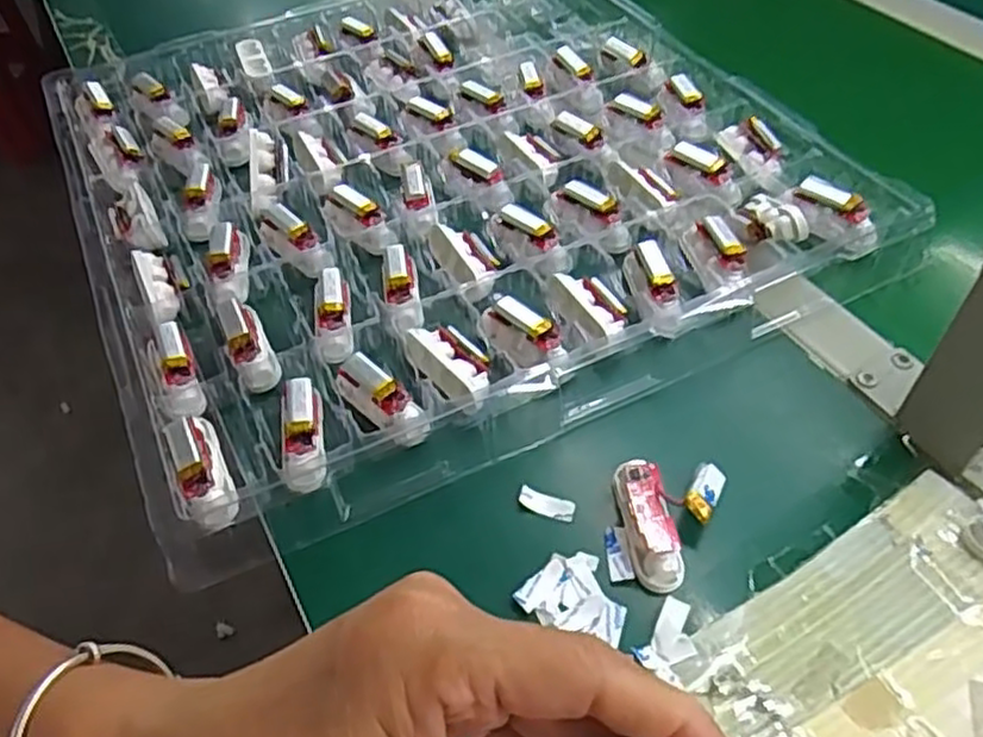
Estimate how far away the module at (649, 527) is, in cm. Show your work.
Edge pixels: (632, 460), (666, 595)
True span ≈ 6.4 cm
Apparent span = √((666 - 632)² + (595 - 460)²) = 139 px
Focal length ≈ 780 px
Depth = focal length × true span / apparent span = 780 × 6.4 / 139 = 35.9 cm
